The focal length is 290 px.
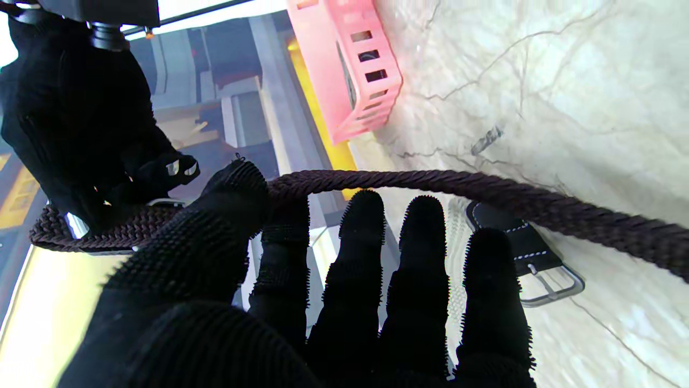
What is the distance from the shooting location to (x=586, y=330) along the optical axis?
173mm

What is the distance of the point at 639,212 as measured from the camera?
0.412ft

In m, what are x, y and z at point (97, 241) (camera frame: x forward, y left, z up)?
(0.207, 0.169, -0.026)

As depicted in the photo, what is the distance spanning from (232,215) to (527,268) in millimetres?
171

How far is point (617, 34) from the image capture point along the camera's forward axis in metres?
0.114

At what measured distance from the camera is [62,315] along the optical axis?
449 millimetres

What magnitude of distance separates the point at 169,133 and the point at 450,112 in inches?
26.82

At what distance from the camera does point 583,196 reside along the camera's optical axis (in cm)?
15.0

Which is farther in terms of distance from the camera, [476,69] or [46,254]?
[46,254]

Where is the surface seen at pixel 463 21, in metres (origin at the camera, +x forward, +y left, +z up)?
(0.198, -0.086, 0.123)

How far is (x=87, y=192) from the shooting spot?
0.681 ft

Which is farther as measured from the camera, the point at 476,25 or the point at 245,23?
the point at 245,23

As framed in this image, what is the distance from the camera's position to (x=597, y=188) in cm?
14.1

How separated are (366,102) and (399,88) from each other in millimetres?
39

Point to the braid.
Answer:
(431, 185)

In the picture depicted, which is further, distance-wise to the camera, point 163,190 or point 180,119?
point 180,119

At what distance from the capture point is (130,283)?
5.7 centimetres

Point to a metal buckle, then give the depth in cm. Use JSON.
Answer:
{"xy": [548, 279], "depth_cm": 17.3}
